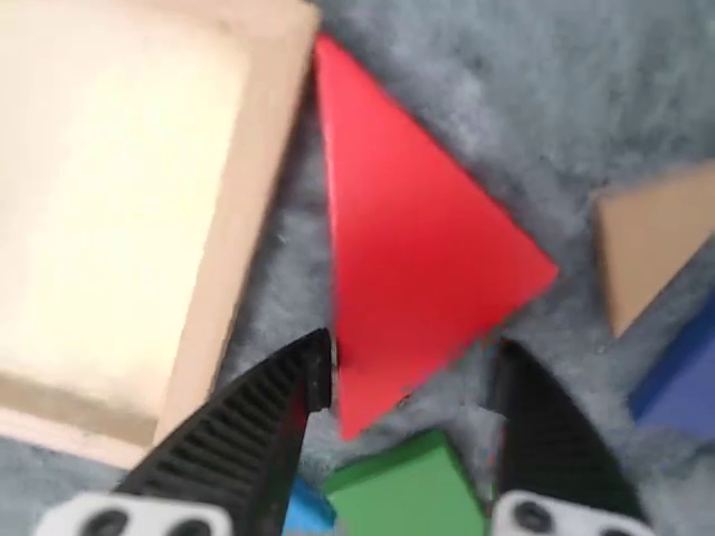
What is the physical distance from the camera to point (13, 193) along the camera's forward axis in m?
0.114

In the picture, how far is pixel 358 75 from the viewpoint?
94 mm

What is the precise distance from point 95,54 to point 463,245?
85mm

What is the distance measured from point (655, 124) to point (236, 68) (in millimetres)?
87

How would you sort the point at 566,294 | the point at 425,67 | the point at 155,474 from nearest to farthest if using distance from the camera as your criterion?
the point at 155,474 → the point at 425,67 → the point at 566,294

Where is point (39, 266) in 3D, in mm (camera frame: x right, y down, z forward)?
(-79, -1, 121)

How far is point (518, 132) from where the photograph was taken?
0.106m

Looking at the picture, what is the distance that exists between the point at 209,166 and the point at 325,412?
0.071m

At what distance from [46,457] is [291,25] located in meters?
0.138

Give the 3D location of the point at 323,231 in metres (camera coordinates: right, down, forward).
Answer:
(-0.011, -0.009, 0.117)

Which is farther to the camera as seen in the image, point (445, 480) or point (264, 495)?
point (445, 480)

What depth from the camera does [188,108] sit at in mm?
106

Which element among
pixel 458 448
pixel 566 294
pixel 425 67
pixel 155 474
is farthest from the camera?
pixel 458 448

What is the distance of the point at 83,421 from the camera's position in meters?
0.130

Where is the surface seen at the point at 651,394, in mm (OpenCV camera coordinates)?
(71, 32, 127)

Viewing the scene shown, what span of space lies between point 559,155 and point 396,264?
0.042 m

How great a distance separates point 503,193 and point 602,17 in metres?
0.038

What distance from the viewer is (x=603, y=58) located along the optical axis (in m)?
0.100

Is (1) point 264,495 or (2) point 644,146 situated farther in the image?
(2) point 644,146

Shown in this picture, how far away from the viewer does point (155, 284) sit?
0.122 m

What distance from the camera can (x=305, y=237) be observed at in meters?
0.117

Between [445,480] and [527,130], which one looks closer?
[527,130]

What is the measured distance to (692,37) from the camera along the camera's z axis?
0.098 metres
